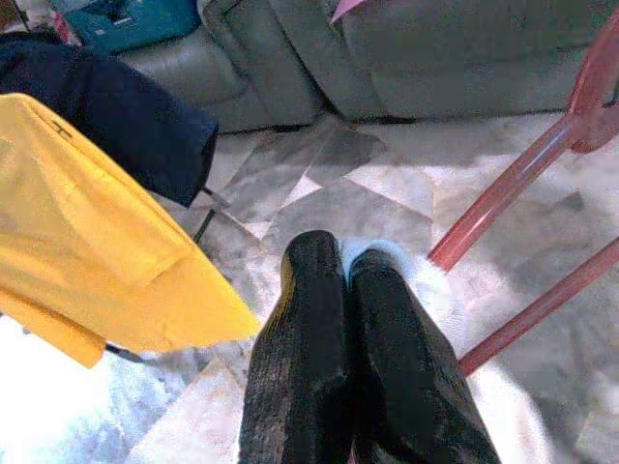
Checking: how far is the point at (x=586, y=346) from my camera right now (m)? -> Around 0.671 m.
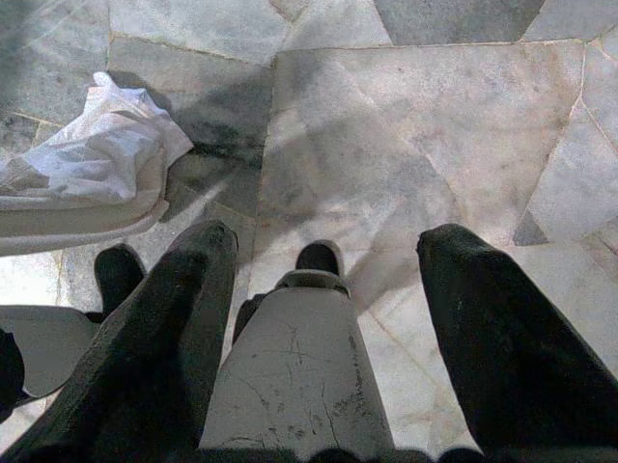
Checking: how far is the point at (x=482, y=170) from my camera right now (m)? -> Around 0.632 m.
